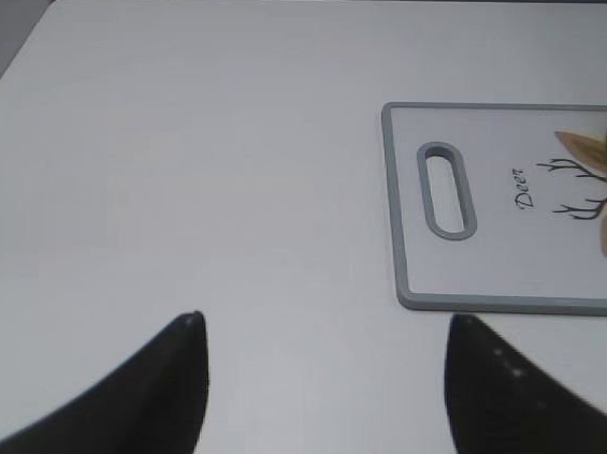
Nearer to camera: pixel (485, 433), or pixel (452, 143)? Pixel (485, 433)
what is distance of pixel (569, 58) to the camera 56.6 cm
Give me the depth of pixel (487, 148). 47.2 cm
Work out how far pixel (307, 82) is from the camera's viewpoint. 54.6 cm
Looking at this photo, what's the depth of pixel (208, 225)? 42.8 cm
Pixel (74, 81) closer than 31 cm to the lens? Nope
